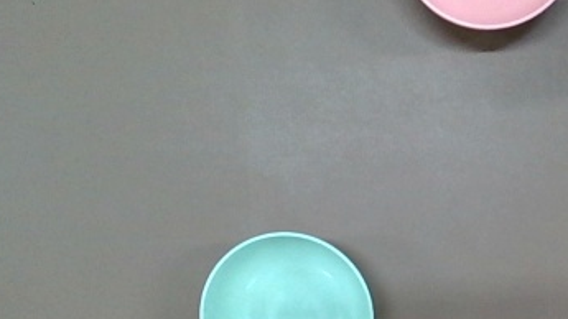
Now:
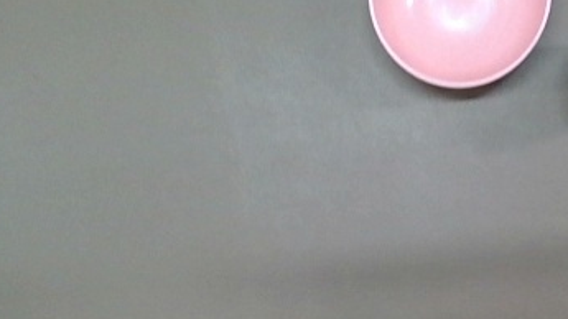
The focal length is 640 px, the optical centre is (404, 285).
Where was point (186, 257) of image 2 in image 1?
[185, 203]
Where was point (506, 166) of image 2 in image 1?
[524, 122]
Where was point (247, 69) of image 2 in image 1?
[261, 7]
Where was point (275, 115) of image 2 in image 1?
[287, 57]
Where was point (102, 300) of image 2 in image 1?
[92, 245]
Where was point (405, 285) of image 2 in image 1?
[414, 242]
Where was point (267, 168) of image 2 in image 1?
[276, 112]
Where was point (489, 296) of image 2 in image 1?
[501, 258]
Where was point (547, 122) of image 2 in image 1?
out of view
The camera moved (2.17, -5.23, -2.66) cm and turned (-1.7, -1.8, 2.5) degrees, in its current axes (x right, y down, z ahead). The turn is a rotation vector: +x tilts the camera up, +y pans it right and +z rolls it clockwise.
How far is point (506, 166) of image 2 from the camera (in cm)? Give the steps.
Same point in image 1: (524, 122)
Lens distortion: small
With the camera's turn undone = (524, 122) rotated by (1.7, 1.8, -2.5) degrees = (538, 95)
Disparity in y = 95 - 166 = -71 px
Pixels from centre = 95 - 285 = -190 px
Depth = (focal length * move down - pixels from centre * move ahead) / disparity = (640 * (-5.23) - (-190) * (-2.66)) / (-71) = (-3347.2 - 505.4) / (-71) = -3852.6 / (-71) = 54.3 cm
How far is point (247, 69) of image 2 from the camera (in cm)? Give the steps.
Same point in image 1: (261, 7)
Lens distortion: small
With the camera's turn undone = (261, 7) rotated by (1.7, 1.8, -2.5) degrees = (268, -8)
Disparity in y = -8 - 69 = -77 px
Pixels from centre = -8 - 285 = -293 px
Depth = (focal length * move down - pixels from centre * move ahead) / disparity = (640 * (-5.23) - (-293) * (-2.66)) / (-77) = (-3347.2 - 779.38) / (-77) = -4126.58 / (-77) = 53.6 cm
